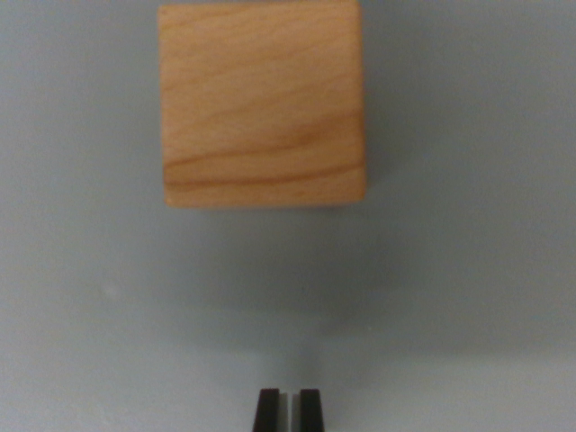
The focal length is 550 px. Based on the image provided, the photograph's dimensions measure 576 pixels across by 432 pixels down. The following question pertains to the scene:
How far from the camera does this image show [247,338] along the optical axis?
0.162 meters

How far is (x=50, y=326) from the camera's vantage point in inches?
6.37

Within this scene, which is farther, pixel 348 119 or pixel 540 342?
pixel 540 342

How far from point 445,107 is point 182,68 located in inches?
3.19

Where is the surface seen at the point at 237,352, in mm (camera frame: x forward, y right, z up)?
(162, -16, -38)

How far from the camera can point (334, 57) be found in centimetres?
11.9

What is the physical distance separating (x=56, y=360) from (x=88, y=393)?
14 millimetres

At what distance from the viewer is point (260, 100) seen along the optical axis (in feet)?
0.390

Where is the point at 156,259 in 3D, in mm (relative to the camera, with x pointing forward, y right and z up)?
(162, -40, -11)

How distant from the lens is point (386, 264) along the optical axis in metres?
0.162

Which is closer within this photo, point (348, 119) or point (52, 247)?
point (348, 119)

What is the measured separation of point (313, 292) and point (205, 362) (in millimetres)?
38

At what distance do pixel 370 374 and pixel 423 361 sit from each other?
1.6 cm

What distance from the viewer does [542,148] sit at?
162 millimetres

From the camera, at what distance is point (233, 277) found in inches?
6.38

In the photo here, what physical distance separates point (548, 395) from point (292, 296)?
8.0 centimetres

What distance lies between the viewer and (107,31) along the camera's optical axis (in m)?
0.161

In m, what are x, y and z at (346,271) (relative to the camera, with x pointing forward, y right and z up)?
(0.162, 0.016, -0.015)

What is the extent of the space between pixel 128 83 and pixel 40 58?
0.026 meters

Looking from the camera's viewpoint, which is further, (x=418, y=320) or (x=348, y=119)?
(x=418, y=320)

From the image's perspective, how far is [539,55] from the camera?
162 mm
